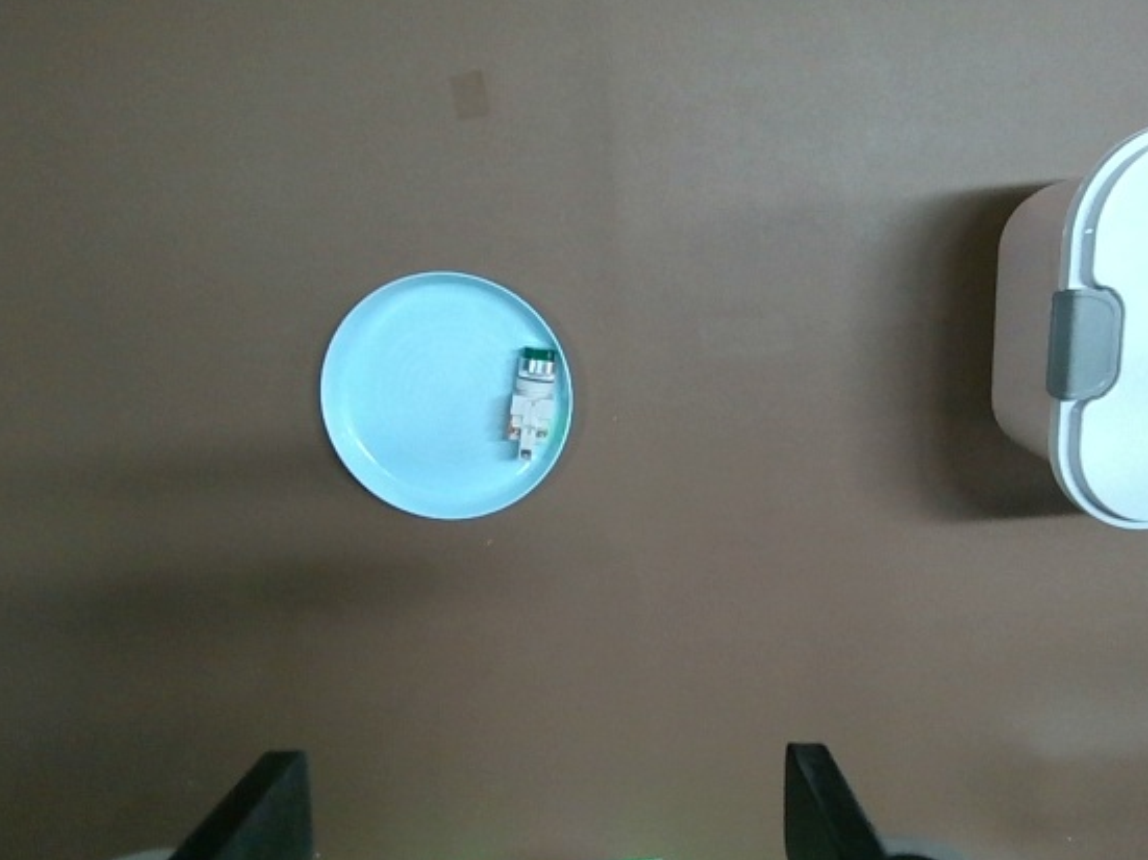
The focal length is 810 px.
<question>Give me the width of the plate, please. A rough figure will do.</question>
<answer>around 7 inches</answer>
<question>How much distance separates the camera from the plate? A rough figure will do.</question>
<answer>around 24 inches</answer>
